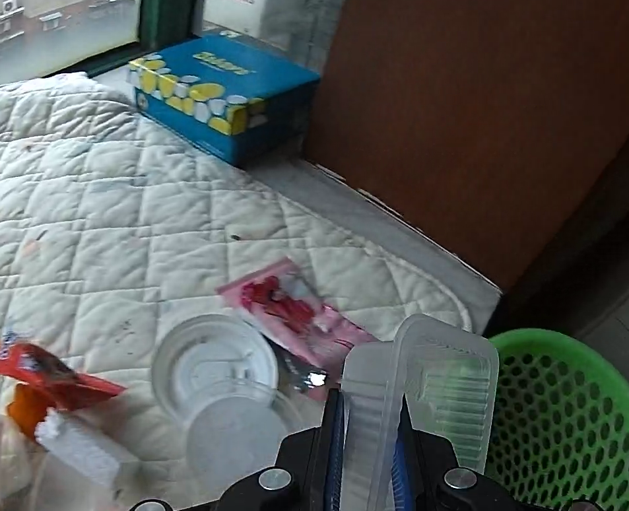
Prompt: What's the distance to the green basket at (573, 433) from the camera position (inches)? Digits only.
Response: 13.5

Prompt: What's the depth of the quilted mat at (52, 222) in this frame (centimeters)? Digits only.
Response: 36.9

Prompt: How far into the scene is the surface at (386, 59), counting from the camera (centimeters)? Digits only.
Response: 36.7

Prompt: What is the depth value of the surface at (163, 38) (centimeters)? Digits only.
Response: 67.6

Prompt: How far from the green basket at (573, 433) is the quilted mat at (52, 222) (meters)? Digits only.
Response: 0.604

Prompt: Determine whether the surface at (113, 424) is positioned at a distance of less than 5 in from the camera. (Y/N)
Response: N

